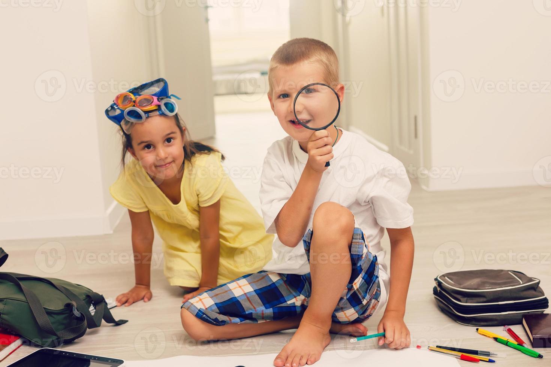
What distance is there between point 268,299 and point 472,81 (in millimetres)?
1992

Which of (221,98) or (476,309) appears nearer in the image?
(476,309)

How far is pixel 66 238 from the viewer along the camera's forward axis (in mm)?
2443

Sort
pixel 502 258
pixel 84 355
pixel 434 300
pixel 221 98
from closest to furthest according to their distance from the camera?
1. pixel 84 355
2. pixel 434 300
3. pixel 502 258
4. pixel 221 98

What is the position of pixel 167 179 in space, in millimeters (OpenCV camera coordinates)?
(-326, -13, 1695)

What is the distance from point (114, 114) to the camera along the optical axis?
1.56 m

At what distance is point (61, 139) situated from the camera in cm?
244

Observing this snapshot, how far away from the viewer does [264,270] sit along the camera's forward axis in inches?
57.1

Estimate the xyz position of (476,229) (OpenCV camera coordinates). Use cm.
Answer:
(81, 18, 224)

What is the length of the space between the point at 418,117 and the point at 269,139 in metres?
2.02

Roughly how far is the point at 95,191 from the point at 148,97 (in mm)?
1054

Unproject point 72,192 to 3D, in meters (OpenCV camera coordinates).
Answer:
(-0.90, 0.04, 2.48)

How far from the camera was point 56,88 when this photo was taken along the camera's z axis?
2408mm

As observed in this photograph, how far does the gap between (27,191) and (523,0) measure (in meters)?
2.56

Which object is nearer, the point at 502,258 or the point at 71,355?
the point at 71,355

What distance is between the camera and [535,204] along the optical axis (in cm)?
255

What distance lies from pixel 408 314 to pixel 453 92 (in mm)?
1722

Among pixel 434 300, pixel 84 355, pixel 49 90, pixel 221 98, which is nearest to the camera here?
pixel 84 355

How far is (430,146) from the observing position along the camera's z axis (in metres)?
2.96

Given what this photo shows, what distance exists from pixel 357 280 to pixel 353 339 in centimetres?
15

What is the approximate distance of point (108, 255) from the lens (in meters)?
2.16

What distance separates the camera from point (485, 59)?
288 cm

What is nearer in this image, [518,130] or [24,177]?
[24,177]
